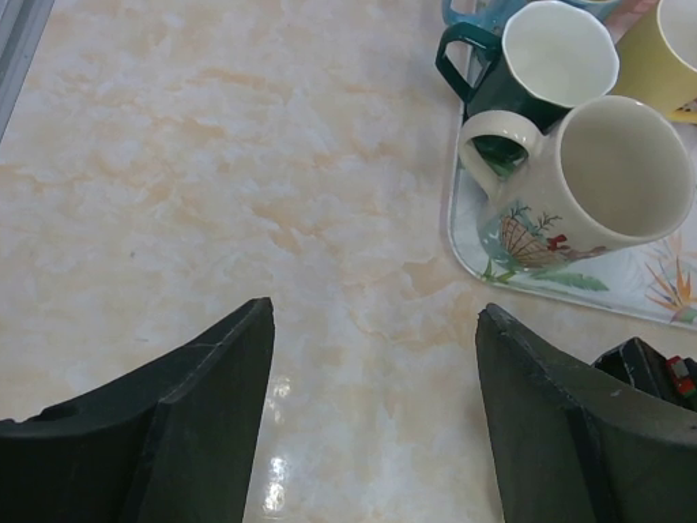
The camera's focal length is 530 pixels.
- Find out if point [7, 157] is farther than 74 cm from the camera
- nope
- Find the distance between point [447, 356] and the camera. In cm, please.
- 40.5 cm
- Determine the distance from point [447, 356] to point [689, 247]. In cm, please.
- 25.4 cm
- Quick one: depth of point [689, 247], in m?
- 0.464 m
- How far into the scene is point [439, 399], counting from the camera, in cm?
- 39.6 cm
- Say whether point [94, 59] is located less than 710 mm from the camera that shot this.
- yep
